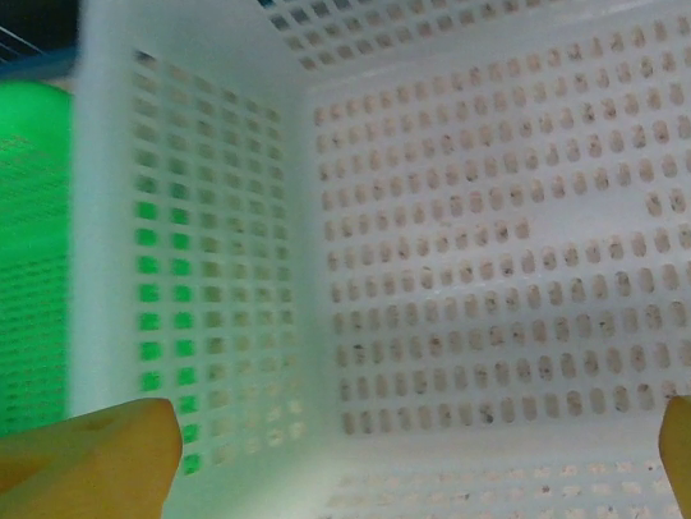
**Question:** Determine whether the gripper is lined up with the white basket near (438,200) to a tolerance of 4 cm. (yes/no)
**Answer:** Yes.

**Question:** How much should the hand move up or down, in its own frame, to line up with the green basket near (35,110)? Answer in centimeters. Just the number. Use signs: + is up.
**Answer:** 3

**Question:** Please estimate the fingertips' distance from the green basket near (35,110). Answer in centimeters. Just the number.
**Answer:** 21

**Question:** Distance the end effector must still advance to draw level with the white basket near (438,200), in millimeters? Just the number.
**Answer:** 160

